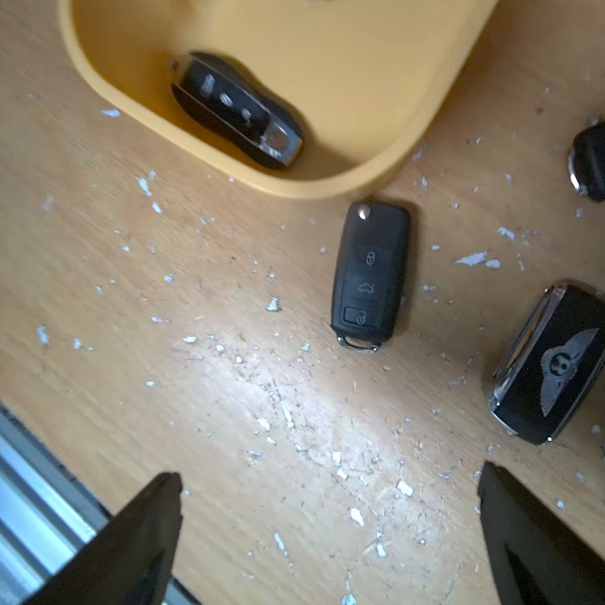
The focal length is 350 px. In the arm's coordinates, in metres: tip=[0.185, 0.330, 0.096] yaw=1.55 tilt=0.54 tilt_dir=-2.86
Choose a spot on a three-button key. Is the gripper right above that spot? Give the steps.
Three-button key: at (370, 277)
Where the gripper would land: (354, 400)
Gap right in the image: about 0.009 m
Gap up in the image: about 0.059 m
Image right, in the arm's axes = (cos(yaw), sin(yaw)) = (cos(1.55), sin(1.55)) = (0.021, 1.000)
Image up, in the arm's axes = (-sin(yaw), cos(yaw)) = (-1.000, 0.021)
Move = gap right * image right + gap up * image up = 0.009 * (0.021, 1.000) + 0.059 * (-1.000, 0.021) = (-0.059, 0.010) m
Target = tip + move = (0.185, 0.330) + (-0.059, 0.010) = (0.126, 0.340) m
Distance to move = sqrt((-0.059)^2 + 0.010^2) = 0.060 m
Lined up (within 0.02 m)? 0.060 >= 0.02, so no
